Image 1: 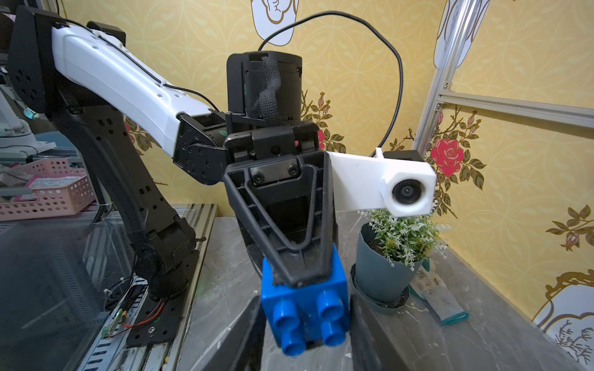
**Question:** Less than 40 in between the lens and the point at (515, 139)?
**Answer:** Yep.

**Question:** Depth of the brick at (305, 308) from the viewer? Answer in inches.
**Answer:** About 3.2 in.

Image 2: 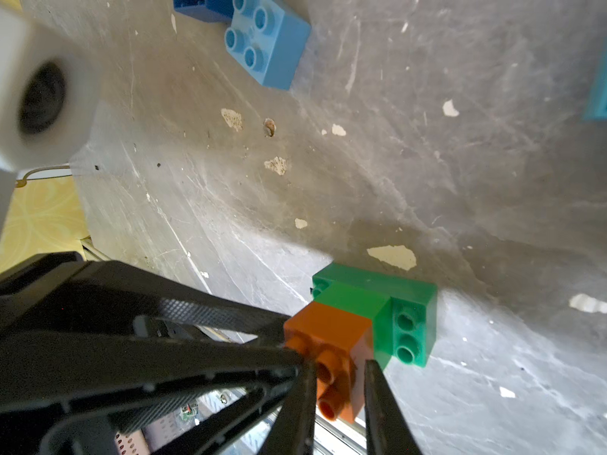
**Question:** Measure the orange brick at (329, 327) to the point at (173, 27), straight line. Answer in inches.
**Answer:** About 8.5 in.

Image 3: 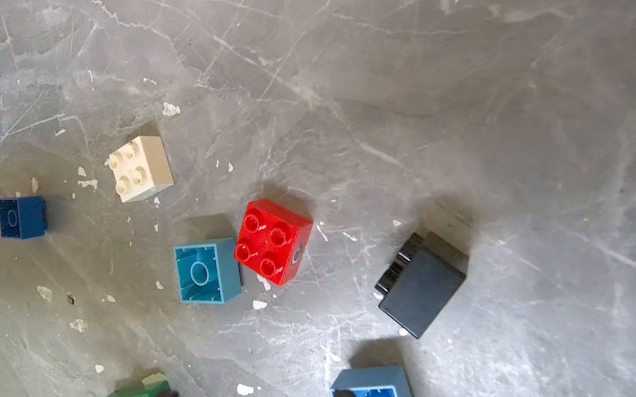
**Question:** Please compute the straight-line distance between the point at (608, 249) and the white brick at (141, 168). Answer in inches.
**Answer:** About 9.0 in.

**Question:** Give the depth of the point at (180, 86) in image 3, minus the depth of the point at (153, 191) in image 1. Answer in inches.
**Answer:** -4.3 in.

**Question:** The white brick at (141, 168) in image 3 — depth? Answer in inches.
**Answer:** About 8.9 in.

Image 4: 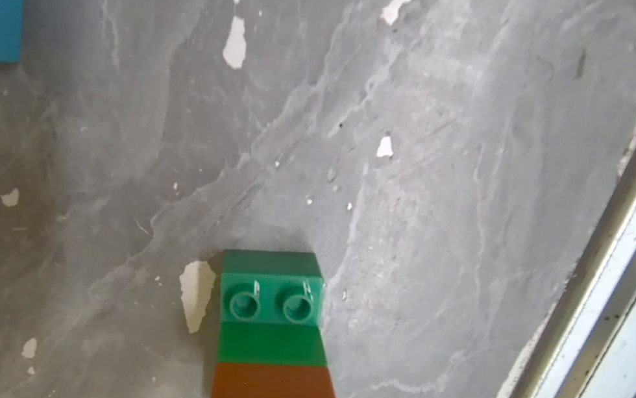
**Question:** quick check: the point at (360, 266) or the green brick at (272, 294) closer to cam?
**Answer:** The green brick at (272, 294).

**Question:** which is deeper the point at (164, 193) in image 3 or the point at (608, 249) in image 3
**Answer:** The point at (164, 193) in image 3.

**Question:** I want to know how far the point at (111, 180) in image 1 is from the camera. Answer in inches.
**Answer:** About 12.0 in.

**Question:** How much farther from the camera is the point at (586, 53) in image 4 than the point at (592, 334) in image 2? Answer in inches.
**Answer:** 2.6 in.

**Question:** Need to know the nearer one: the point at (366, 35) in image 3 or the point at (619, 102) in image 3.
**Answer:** The point at (619, 102) in image 3.

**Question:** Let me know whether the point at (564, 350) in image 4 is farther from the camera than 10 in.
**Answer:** Nope.

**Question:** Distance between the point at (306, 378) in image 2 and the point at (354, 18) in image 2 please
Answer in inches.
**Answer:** About 5.3 in.

